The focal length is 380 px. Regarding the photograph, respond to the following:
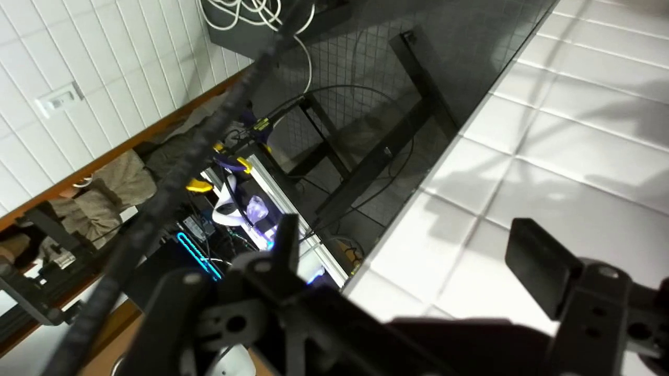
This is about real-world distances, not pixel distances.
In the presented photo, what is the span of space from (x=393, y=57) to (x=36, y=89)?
121.8 cm

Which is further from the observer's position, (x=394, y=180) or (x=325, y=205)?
(x=394, y=180)

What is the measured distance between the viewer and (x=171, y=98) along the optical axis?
1611 millimetres

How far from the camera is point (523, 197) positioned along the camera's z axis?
0.873ft

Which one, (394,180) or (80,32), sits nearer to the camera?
(80,32)

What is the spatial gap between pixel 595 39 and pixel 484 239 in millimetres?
319

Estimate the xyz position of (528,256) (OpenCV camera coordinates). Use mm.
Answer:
(73, 26, 144)

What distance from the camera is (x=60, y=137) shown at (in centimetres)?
128.8

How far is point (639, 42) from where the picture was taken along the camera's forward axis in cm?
40.3

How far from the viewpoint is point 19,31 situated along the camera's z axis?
3.413 ft

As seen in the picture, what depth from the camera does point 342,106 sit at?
1.88 m

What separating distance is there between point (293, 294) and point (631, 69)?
16.96 inches

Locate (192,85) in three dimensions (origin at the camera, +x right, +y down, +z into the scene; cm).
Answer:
(-62.8, -45.2, 168.8)

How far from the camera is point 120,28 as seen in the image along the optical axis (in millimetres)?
1268

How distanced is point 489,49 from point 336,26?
64.9 cm

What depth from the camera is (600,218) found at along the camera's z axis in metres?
0.25

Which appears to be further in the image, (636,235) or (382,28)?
(382,28)

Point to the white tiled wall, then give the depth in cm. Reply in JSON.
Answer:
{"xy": [564, 177], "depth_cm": 27.8}
